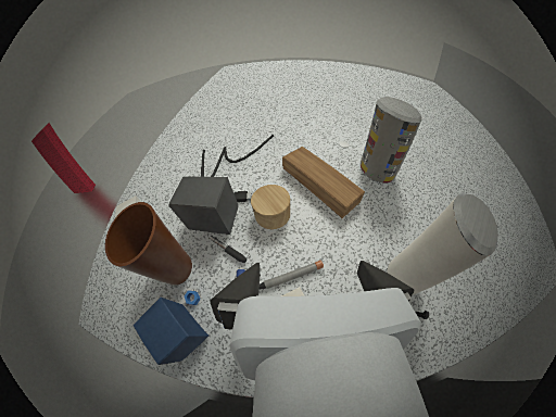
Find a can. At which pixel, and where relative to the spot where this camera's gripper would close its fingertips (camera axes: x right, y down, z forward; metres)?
(447, 244), offset (0.095, -0.021, -0.043)

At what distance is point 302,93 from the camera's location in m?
0.482

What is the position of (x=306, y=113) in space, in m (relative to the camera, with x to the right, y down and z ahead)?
(0.066, -0.219, 0.411)

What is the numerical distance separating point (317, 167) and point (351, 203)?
0.073 metres

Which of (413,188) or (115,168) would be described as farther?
(115,168)

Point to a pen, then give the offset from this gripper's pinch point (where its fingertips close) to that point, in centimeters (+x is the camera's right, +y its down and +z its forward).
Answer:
[291,275], offset (-1.1, 2.6, 5.9)

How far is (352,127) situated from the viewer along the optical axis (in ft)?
1.219

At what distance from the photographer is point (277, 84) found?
0.541 metres

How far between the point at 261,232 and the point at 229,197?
6.0 centimetres

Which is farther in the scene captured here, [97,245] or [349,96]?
[97,245]

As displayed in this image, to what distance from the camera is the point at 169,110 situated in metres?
2.169

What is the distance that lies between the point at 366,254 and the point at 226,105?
0.487 metres

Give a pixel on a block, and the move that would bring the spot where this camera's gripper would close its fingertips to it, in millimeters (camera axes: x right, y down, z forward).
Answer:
(205, 204), offset (-103, -51, 56)

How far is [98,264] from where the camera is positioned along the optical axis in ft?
0.733

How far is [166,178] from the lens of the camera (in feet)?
1.048

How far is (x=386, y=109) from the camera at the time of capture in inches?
7.57

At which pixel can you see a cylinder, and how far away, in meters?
(272, 206), 0.227 meters

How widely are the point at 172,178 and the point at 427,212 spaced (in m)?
0.436

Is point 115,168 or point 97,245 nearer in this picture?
point 97,245

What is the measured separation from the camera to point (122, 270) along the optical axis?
0.717 ft

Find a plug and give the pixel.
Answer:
[229, 250]

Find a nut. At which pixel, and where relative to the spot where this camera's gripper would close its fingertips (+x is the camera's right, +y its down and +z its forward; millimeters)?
(188, 298), offset (-130, 58, 52)

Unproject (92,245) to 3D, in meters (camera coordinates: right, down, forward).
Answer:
(-1.463, 0.296, 1.030)
